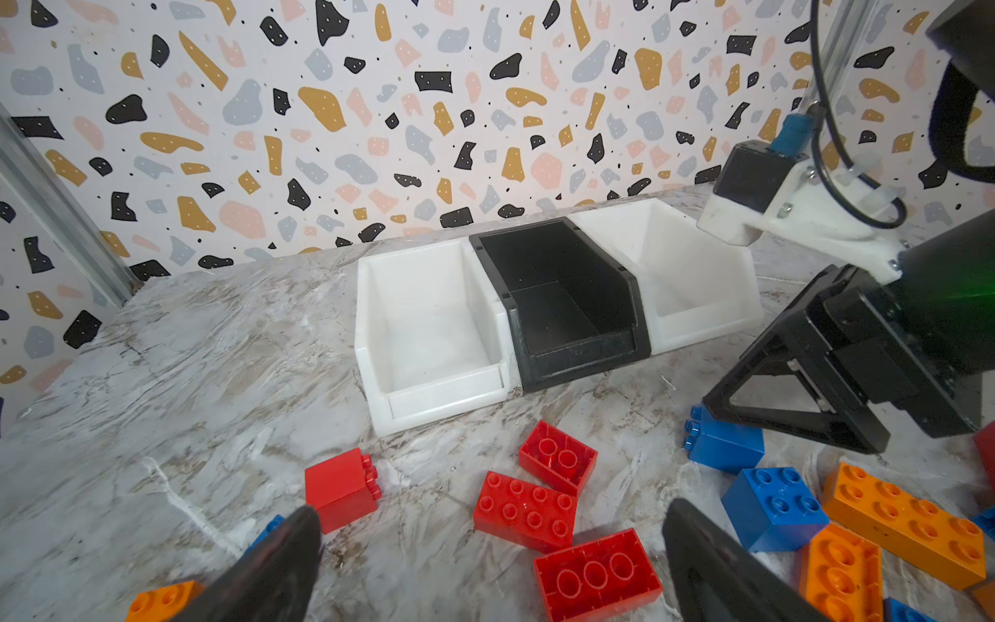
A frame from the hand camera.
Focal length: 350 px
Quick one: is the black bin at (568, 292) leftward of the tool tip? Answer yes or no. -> no
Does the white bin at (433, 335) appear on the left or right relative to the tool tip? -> left
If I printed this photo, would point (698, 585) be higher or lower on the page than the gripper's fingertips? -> lower
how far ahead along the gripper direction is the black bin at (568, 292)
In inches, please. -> 13.3 inches
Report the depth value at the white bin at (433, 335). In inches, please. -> 15.4 inches
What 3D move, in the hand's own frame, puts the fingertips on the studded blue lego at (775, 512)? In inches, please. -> right by 6.4 inches, down by 3.4 inches, forward by 2.7 inches
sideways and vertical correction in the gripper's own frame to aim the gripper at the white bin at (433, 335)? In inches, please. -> left by 2.4 inches, down by 3.7 inches
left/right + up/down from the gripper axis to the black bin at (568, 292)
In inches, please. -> right by 3.9 inches, down by 2.7 inches
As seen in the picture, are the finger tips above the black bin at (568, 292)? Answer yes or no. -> no
